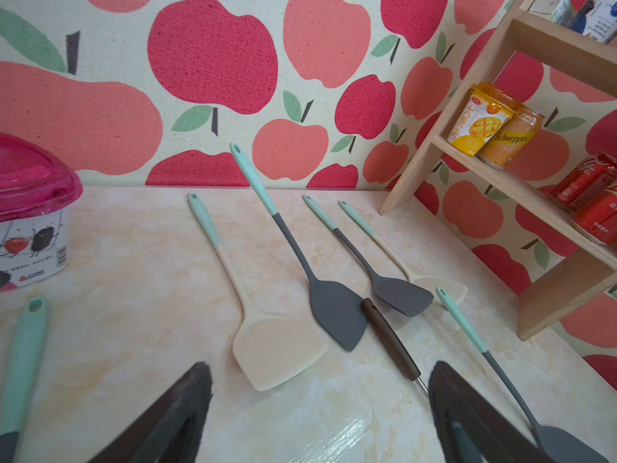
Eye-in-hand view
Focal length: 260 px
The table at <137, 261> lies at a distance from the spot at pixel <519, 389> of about 59.8 cm.
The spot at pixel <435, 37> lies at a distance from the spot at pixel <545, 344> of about 67.0 cm.
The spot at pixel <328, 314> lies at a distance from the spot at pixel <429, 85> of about 60.1 cm.
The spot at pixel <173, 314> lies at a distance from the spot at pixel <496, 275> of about 82.1 cm.
